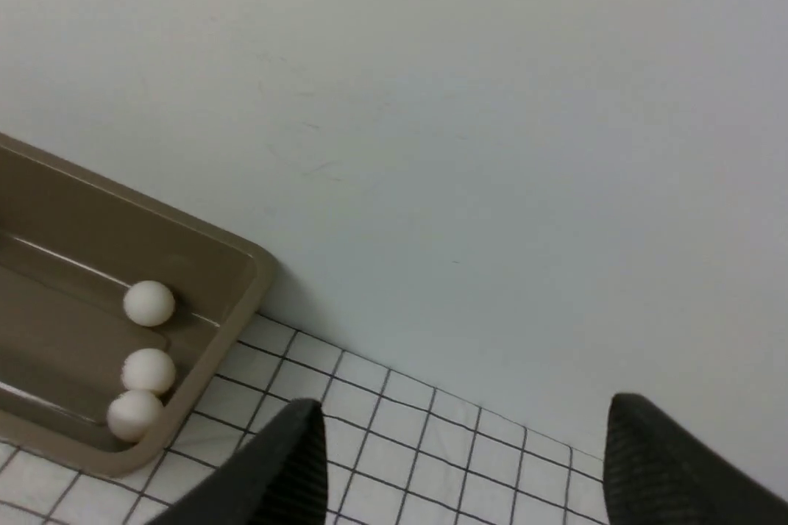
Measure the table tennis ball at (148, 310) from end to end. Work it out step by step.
Physical span ≈ 3.5 cm
Opposite edges: (148, 281), (148, 326)
Apparent span = 326 − 281 = 45 px
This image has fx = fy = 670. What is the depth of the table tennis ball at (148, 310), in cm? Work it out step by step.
Depth = focal length × physical span ÷ apparent span = 670 × 3.5 ÷ 45 = 52.1 cm
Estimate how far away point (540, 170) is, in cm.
41.9
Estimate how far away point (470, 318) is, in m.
0.53
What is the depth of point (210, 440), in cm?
49.6
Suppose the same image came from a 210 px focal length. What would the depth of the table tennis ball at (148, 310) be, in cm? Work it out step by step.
Depth = focal length × physical span ÷ apparent span = 210 × 3.5 ÷ 45 = 16.3 cm
